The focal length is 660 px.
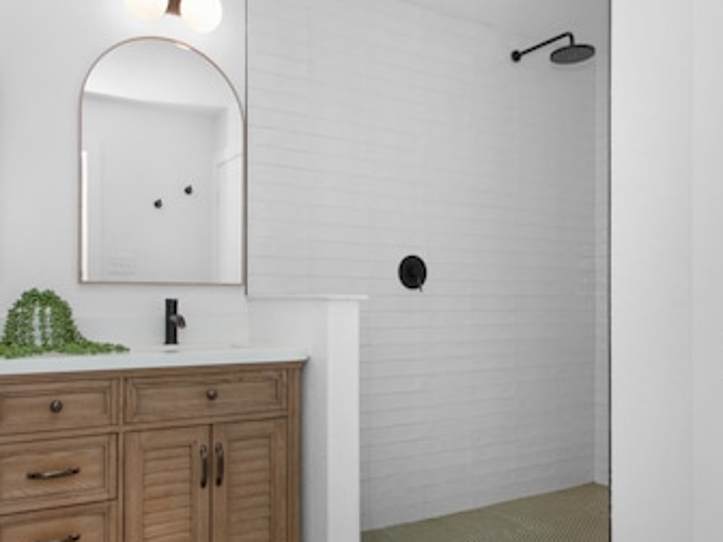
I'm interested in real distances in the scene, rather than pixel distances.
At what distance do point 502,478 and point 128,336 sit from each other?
2.17 meters

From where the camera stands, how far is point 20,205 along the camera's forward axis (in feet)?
8.04

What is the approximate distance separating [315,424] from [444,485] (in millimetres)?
1239

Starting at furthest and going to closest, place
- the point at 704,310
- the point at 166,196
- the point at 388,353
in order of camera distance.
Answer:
1. the point at 388,353
2. the point at 166,196
3. the point at 704,310

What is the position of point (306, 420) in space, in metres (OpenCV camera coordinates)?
(-0.22, 0.58, 2.53)

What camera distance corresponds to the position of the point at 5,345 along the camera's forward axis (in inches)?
85.5

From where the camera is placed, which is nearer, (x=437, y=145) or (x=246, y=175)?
(x=246, y=175)

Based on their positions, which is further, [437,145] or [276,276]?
[437,145]

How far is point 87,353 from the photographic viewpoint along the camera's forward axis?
2123 millimetres

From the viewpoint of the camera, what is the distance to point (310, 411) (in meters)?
2.51

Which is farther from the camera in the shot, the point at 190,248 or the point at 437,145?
the point at 437,145

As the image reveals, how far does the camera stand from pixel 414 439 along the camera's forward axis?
3348 mm

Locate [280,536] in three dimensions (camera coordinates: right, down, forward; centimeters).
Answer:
(-30, 97, 239)

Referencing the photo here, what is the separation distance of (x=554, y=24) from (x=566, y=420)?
225 cm

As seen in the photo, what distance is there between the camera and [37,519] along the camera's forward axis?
1954 mm

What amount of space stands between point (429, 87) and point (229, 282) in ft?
5.06

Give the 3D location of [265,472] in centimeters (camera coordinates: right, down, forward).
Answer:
(-35, 73, 238)

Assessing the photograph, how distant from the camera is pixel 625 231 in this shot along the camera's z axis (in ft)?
7.04

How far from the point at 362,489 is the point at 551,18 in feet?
8.71

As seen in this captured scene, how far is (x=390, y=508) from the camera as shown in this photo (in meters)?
3.23

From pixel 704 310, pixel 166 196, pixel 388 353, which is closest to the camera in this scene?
pixel 704 310

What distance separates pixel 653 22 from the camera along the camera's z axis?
6.86ft

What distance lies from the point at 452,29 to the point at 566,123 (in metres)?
0.96
